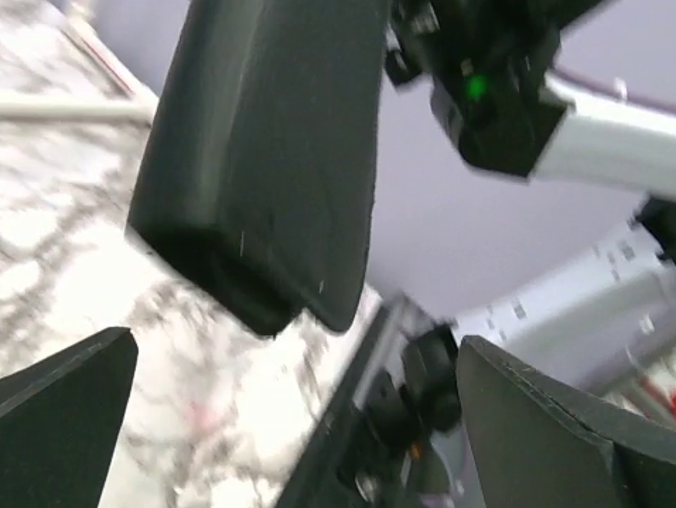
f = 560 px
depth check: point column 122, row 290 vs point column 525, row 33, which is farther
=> point column 122, row 290
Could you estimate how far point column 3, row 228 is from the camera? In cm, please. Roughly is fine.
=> 48 cm
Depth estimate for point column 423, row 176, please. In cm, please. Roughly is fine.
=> 81 cm
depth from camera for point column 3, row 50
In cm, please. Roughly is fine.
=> 67 cm
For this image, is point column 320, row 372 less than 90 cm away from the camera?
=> yes
